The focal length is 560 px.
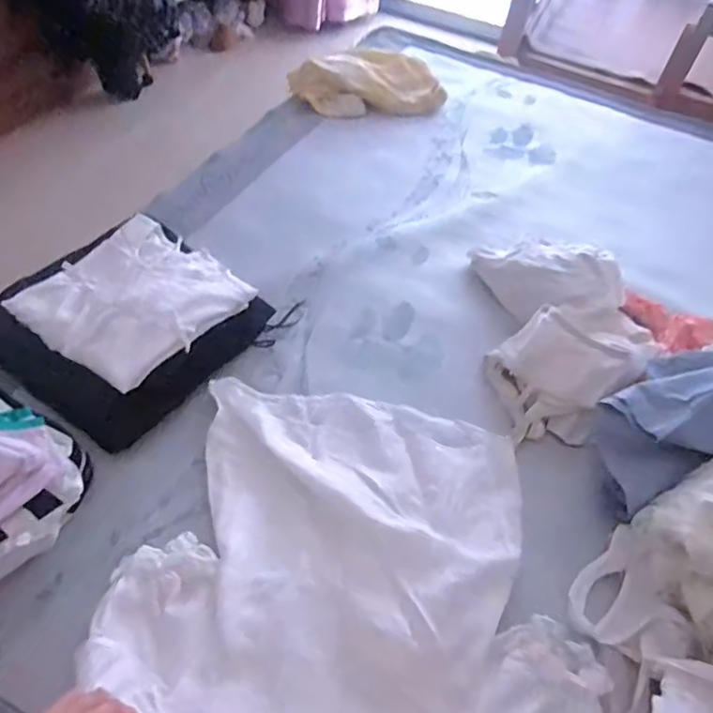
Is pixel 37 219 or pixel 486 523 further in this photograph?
pixel 37 219

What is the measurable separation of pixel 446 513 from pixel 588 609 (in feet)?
0.640

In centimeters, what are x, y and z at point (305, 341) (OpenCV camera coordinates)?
(-8.0, -2.4, 87.4)

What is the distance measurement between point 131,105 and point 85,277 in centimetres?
147.8

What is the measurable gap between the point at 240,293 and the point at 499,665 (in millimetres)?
592

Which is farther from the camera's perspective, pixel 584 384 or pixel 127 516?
pixel 584 384

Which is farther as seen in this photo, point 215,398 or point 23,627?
point 215,398

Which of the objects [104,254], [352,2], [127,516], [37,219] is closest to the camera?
[127,516]

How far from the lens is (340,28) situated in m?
2.508

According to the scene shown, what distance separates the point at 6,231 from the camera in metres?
1.779

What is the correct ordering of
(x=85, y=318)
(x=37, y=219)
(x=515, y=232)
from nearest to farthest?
(x=85, y=318) → (x=515, y=232) → (x=37, y=219)

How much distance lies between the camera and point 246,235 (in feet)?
3.299

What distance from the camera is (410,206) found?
3.600 feet

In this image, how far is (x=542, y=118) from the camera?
4.428 ft

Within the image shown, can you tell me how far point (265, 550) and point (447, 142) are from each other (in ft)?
3.255

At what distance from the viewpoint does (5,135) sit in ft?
5.800

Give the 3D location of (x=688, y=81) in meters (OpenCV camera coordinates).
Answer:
(0.908, -0.754, 1.522)

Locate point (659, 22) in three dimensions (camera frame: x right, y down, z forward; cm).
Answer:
(122.4, -135.3, 225.0)

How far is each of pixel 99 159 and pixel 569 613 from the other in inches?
78.01

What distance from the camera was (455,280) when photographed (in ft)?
3.204

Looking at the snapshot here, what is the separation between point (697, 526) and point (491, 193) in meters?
0.771

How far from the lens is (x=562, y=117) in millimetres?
1348

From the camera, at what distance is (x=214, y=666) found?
563 mm
